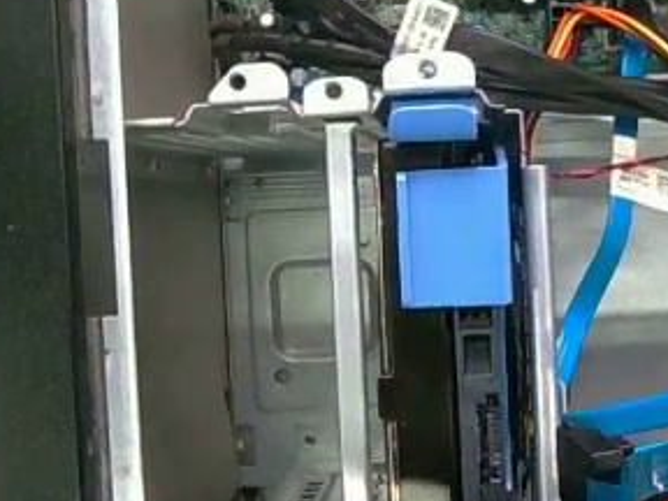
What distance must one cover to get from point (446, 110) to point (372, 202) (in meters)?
0.025

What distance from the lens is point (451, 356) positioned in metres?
0.181

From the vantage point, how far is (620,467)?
0.601 ft

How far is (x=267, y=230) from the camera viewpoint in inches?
13.28

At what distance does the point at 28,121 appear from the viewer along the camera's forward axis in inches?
6.57

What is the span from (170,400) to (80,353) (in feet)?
0.296

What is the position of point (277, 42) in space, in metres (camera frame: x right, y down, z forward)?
(-0.016, -0.061, 0.269)

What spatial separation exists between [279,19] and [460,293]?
0.166 m

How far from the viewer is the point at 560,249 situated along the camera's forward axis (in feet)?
1.081

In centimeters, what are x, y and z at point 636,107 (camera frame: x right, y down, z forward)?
(8.7, -4.1, 25.5)

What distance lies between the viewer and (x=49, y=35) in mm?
165

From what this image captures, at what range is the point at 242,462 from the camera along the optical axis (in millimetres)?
339

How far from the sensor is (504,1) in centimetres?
30.5

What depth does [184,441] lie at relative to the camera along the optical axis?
267 mm

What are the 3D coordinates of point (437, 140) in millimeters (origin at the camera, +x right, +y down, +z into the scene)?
(19, -21, 171)

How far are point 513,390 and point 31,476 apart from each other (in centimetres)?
9.1

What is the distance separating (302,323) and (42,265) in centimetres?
17.6

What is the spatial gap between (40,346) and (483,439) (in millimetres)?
84
